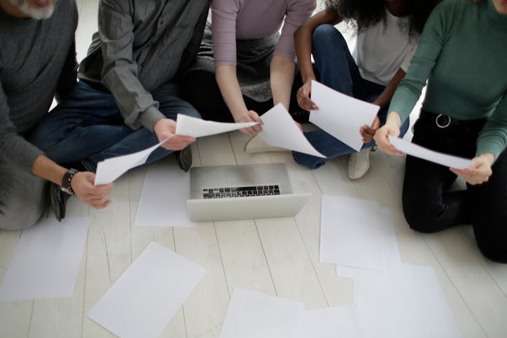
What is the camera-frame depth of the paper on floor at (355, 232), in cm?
133.5
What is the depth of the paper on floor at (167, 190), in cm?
137.1
